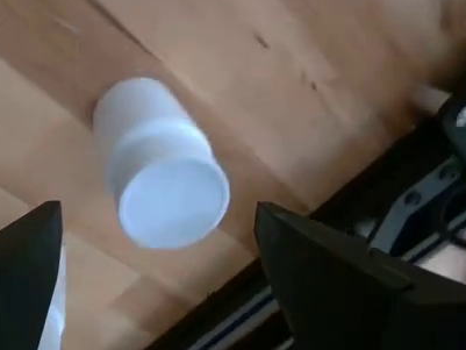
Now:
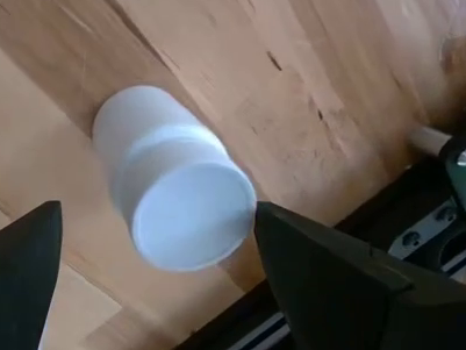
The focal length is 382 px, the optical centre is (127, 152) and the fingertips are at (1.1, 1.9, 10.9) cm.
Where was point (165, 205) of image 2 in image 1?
[145, 192]
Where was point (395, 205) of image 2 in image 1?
[397, 166]
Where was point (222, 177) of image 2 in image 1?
[200, 169]
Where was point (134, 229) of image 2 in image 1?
[121, 218]
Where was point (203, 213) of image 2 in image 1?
[185, 200]
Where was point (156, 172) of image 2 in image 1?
[138, 167]
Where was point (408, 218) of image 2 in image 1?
[409, 178]
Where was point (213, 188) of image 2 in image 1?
[192, 179]
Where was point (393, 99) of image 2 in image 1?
[388, 63]
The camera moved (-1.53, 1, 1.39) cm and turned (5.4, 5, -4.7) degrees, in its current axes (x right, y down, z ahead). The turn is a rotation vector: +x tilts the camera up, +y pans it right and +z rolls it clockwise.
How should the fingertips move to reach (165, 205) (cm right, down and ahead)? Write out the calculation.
Same point in image 1: (145, 192)
Lens distortion: small
Without the rotation = (145, 192) rotated by (-5.4, -5, 4.7) degrees = (107, 229)
Shift in x = 107 − 165 = -58 px
Pixels from centre = 107 − 127 = -20 px
Depth = (focal length × move right − pixels from centre × move ahead) ÷ shift = (382 × (-1.53) − (-20) × 1.39) ÷ (-58) = (-584.46 − (-27.8)) ÷ (-58) = -556.66 ÷ (-58) = 9.6 cm
Right of the camera = (x − centre x) × depth ÷ focal length = (165 − 127) × 9.6 ÷ 382 = 1.0 cm
Down from the camera = (y − centre y) × depth ÷ focal length = (205 − 152) × 9.6 ÷ 382 = 1.3 cm
Offset = (right, down, depth) − fingertips = (1.0, 1.3, 9.6) − (1.1, 1.9, 10.9) = (-0.1, -0.6, -1.3) cm
Between the fingers? yes
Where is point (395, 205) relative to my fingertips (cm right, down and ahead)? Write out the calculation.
Same point in image 1: (397, 166)
Lens distortion: small
Without the rotation = (397, 166) rotated by (-5.4, -5, 4.7) degrees = (349, 220)
Shift in x = 349 − 395 = -46 px
Pixels from centre = 349 − 127 = 222 px
Depth = (focal length × move right − pixels from centre × move ahead) ÷ shift = (382 × (-1.53) − 222 × 1.39) ÷ (-46) = (-584.46 − 308.58) ÷ (-46) = -893.04 ÷ (-46) = 19.4 cm
Right of the camera ≈ 13.8 cm
Down from the camera ≈ 2.7 cm
Offset = (right, down, depth) − fingertips = (13.8, 2.7, 19.4) − (1.1, 1.9, 10.9) = (12.7, 0.8, 8.5) cm
Between the fingers? no
